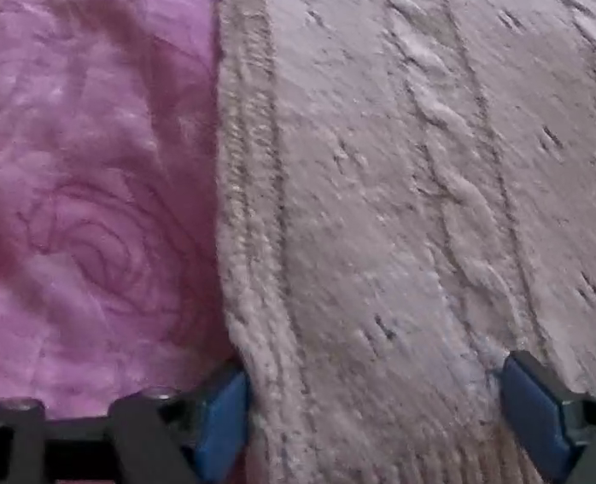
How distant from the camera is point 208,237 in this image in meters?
0.17

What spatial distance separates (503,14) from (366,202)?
0.325ft

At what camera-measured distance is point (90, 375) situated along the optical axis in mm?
152

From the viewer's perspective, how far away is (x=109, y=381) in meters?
0.15

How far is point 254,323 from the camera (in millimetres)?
153

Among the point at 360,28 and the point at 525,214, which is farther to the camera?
the point at 360,28

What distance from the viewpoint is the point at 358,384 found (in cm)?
15.3

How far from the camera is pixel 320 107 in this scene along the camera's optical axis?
18.6cm

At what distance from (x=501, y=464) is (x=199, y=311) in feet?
0.28

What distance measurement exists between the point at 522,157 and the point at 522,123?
0.044 ft

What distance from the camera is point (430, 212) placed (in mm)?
176

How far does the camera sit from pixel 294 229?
16.9 centimetres

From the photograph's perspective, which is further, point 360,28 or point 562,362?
point 360,28

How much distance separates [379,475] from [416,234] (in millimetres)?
66

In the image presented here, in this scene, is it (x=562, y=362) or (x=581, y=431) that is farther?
(x=562, y=362)

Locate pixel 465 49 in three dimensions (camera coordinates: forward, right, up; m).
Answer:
(0.205, 0.056, 0.066)

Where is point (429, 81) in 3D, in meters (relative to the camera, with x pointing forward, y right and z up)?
(0.197, 0.042, 0.052)
